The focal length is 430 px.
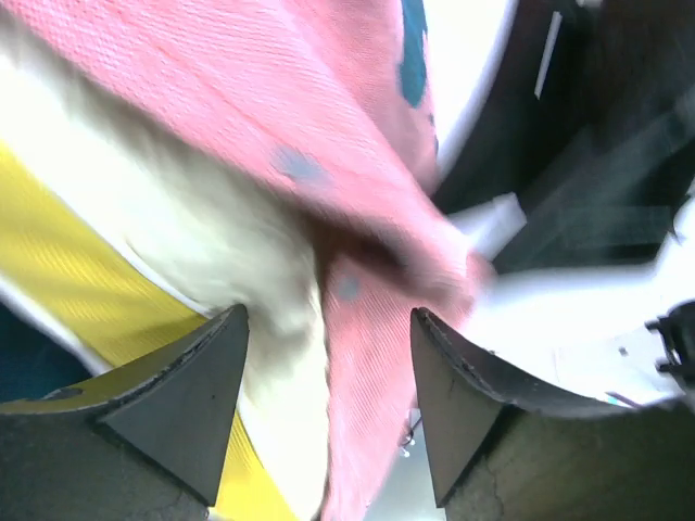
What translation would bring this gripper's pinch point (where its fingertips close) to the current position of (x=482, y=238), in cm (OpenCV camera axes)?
(5.8, -2.7, 1.3)

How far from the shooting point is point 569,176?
0.14 m

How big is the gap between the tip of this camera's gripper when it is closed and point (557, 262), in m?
0.09

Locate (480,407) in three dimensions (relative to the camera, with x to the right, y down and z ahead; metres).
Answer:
(0.023, 0.024, 0.072)

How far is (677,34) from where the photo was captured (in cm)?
13.0

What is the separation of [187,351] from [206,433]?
0.02m

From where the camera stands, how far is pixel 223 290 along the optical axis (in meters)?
0.14

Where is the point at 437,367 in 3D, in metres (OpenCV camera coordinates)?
(0.023, 0.025, 0.105)

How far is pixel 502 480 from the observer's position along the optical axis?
0.205ft

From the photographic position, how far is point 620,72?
14.1 centimetres

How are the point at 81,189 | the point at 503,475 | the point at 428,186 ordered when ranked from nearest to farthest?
1. the point at 503,475
2. the point at 81,189
3. the point at 428,186

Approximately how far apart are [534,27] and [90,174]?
16.4 cm

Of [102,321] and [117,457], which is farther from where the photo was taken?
[102,321]

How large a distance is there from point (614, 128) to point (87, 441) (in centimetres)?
16.0

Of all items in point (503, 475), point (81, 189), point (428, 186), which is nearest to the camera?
point (503, 475)

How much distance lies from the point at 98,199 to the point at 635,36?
17.8cm

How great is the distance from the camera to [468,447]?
0.08 meters

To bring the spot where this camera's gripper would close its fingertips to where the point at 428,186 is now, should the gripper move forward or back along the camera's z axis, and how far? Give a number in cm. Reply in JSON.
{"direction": "forward", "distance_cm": 4.3}

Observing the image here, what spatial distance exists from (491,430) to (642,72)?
134mm

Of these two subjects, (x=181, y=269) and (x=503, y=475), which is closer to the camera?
(x=503, y=475)

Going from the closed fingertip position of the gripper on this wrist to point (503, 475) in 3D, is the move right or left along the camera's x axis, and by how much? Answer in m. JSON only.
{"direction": "right", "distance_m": 0.028}

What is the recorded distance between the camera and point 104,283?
12.4 centimetres

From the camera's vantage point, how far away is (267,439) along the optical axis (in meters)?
0.16

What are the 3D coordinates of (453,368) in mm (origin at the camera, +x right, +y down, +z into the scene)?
(23, 22, 89)

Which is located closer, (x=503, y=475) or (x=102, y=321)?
(x=503, y=475)

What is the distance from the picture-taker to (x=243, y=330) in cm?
14.0

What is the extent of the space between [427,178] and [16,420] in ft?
0.57
